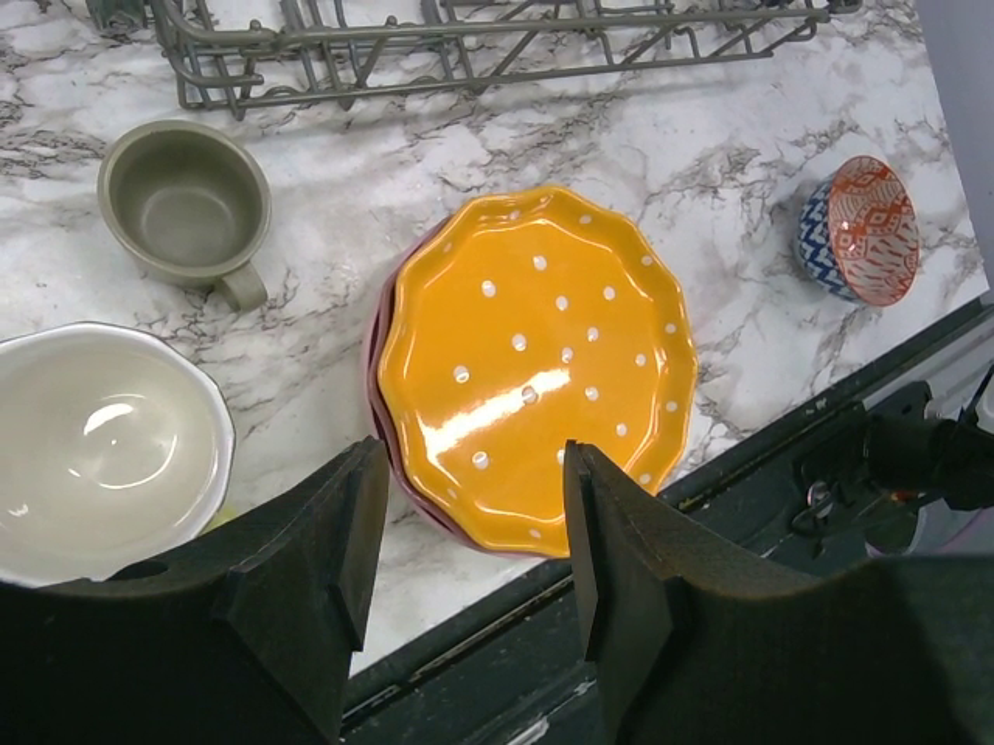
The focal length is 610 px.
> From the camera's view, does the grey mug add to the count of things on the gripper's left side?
yes
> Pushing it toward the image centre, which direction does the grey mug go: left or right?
right
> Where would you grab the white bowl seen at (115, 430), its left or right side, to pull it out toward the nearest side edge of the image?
left
